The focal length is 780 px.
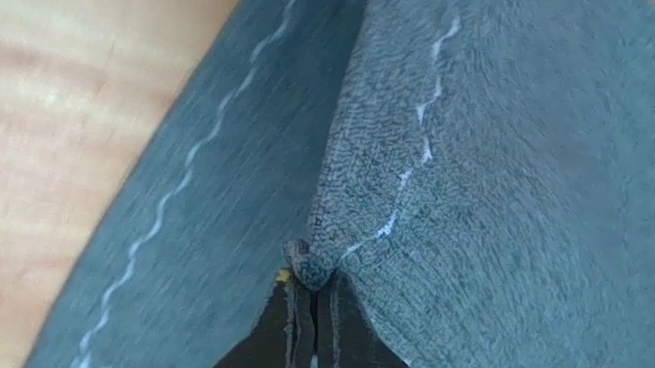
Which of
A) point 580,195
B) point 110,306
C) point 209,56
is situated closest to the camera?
point 209,56

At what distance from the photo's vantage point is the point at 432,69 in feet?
1.01

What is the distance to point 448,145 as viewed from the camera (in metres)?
0.32

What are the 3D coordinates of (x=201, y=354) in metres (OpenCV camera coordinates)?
(-0.054, 0.073, 0.332)

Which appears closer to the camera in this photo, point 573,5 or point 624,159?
point 573,5

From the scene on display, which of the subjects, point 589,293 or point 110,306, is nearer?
point 110,306

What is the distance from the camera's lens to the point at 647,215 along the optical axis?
35.2 centimetres

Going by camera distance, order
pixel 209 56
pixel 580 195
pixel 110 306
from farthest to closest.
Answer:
pixel 580 195
pixel 110 306
pixel 209 56

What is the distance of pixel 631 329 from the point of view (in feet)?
1.20

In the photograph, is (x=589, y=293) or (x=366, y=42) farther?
(x=589, y=293)

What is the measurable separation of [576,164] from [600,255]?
0.152ft

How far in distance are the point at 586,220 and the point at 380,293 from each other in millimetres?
99

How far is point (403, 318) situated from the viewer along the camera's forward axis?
326 mm

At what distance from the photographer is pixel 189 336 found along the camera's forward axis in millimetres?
328

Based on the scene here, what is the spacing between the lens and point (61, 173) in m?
0.30

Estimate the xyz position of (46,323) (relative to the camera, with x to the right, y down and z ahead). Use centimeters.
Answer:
(-11.5, 5.7, 31.5)

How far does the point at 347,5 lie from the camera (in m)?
0.30

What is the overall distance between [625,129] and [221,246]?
7.10 inches

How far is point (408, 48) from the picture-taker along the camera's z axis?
304 mm

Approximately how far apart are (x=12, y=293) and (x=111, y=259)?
0.04 meters

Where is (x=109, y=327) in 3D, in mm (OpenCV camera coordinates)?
(-91, 60, 320)

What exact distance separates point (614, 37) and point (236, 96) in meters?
0.16

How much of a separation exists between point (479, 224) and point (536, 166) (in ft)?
0.11
